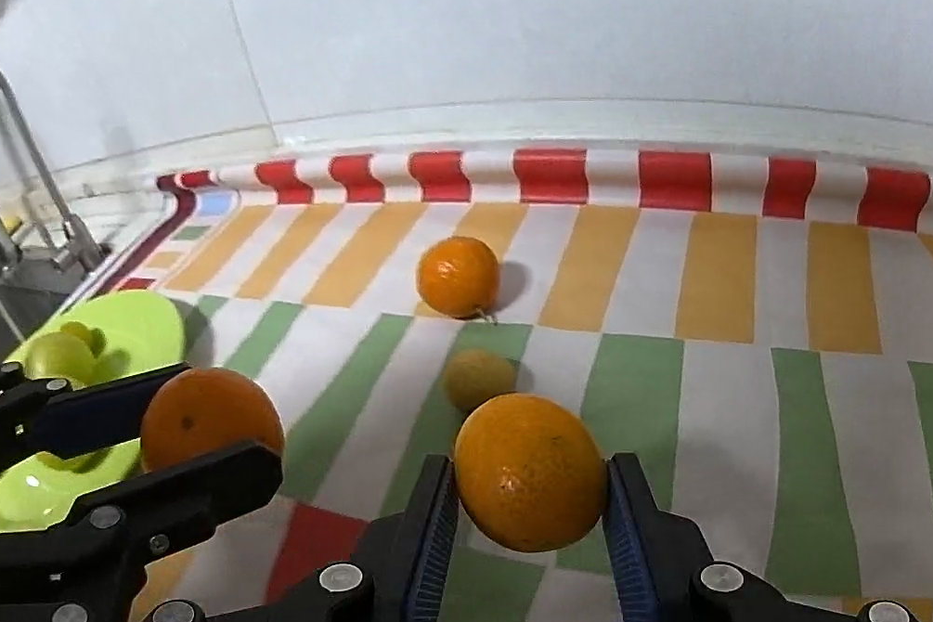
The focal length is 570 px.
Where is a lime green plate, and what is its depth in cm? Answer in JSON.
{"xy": [141, 324], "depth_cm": 30.2}
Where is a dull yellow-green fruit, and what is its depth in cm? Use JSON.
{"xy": [476, 374], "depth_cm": 22.9}
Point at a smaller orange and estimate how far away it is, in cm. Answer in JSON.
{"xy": [198, 412], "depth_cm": 12.5}
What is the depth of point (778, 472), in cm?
19.5
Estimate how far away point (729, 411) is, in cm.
22.0
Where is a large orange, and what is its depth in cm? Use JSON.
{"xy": [528, 471], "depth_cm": 10.5}
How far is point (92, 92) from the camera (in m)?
0.414
